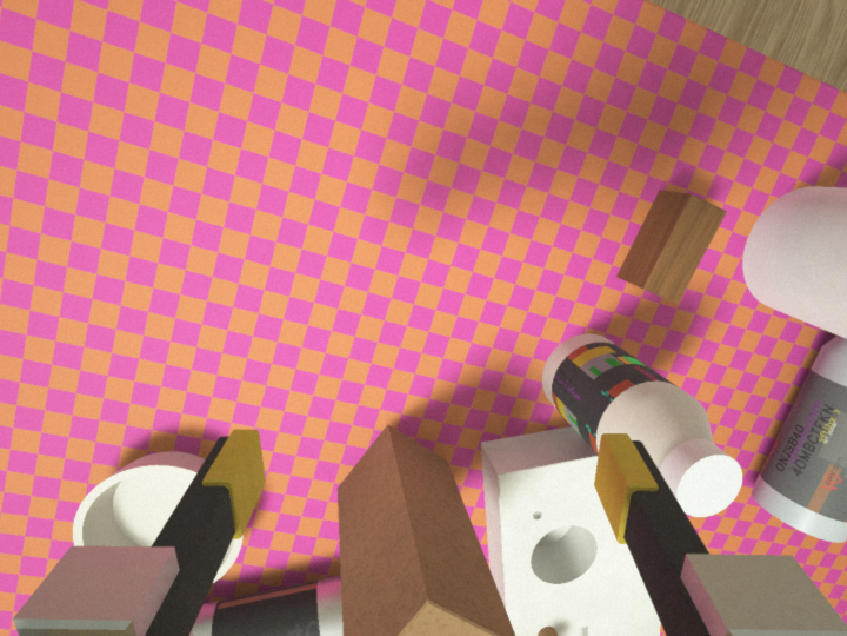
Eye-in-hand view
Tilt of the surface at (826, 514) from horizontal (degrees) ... 26 deg
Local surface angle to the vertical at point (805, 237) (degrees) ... 2 deg
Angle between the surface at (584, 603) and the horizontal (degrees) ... 0 deg
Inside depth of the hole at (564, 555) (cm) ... 3.4 centimeters
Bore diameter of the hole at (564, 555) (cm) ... 4.3 centimeters
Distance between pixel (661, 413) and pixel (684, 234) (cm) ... 10.2 centimeters
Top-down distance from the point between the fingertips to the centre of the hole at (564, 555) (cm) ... 18.9 centimeters
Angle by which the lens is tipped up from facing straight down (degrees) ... 20 deg
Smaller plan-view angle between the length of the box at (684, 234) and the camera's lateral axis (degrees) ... 67 deg
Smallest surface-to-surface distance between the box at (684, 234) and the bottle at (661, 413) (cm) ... 3.6 centimeters
